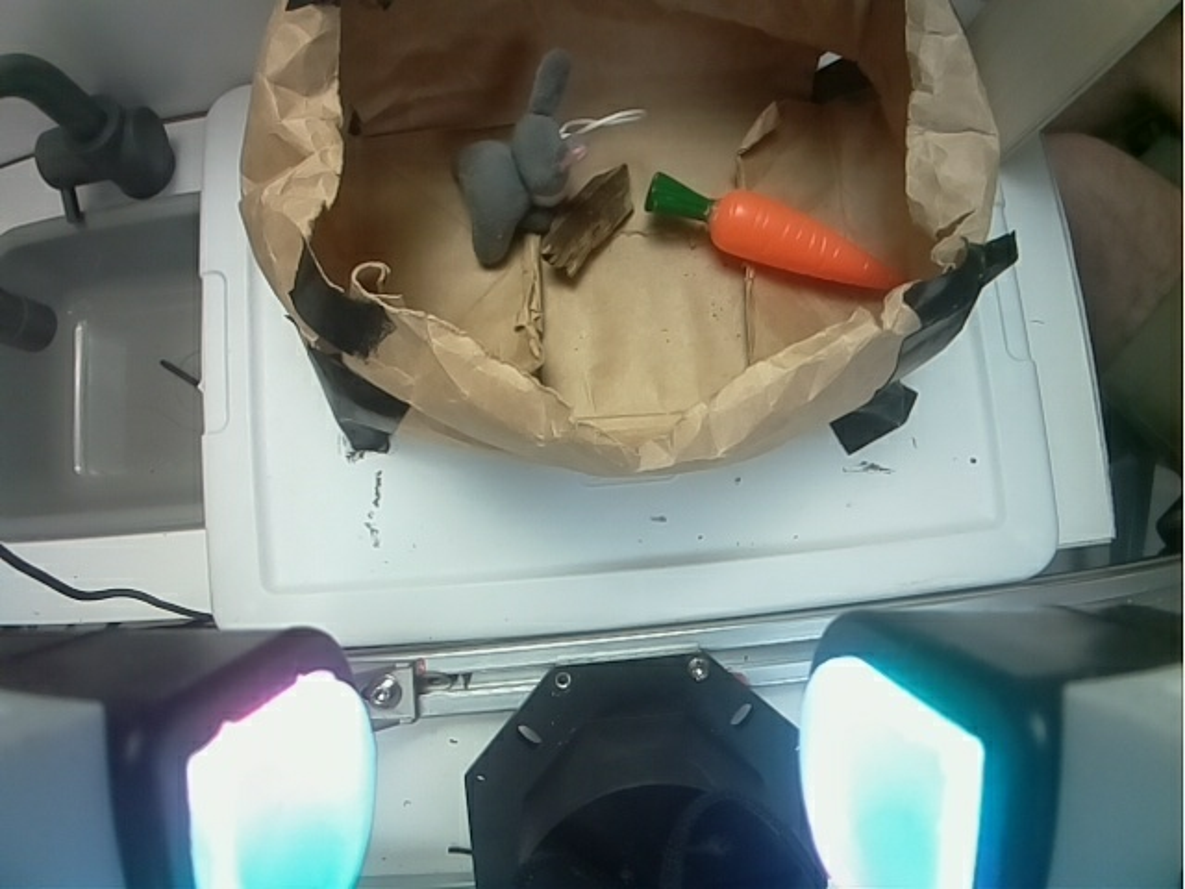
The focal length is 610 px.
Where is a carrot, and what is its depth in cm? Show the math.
Position in the image: (802, 241)
Opposite edges: (648, 194), (898, 277)
Apparent size = √((898 - 648)² + (277 - 194)²) = 263 px
Real size ≈ 12.9 cm
Depth = focal length × real size / apparent size = 610 × 12.9 / 263 = 29.9 cm
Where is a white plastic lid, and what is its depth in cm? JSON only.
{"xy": [648, 539], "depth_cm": 31.3}
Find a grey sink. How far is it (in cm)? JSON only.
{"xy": [95, 371], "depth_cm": 44.1}
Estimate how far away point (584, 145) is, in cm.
31.9
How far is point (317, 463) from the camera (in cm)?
32.3
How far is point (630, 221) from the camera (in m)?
0.32
